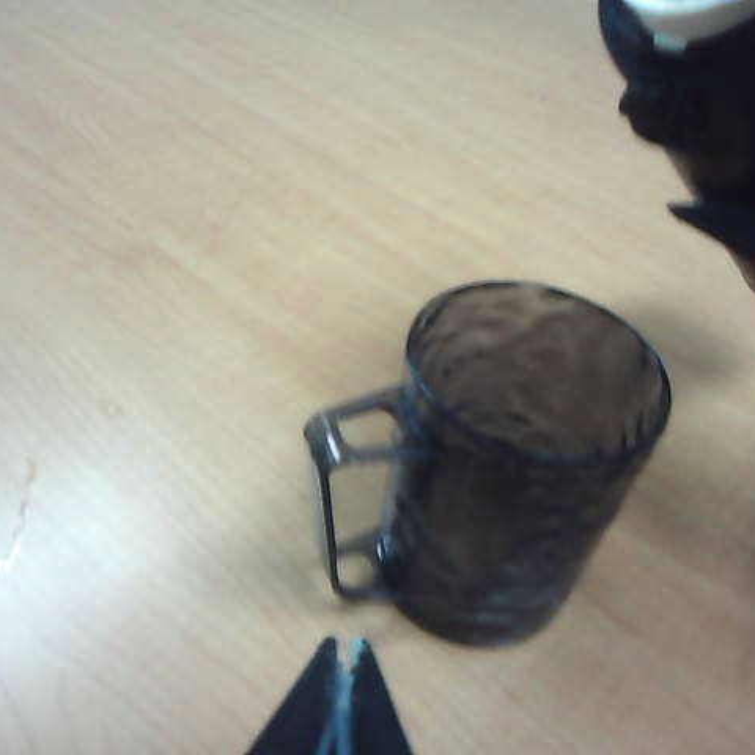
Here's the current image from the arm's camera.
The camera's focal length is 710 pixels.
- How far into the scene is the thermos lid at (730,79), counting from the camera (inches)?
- 6.4 in
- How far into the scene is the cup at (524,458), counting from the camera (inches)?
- 6.9 in
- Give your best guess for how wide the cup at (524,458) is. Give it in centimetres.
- 7.8 cm
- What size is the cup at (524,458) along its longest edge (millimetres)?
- 118 mm
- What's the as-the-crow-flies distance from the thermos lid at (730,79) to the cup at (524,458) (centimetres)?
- 9.9 cm
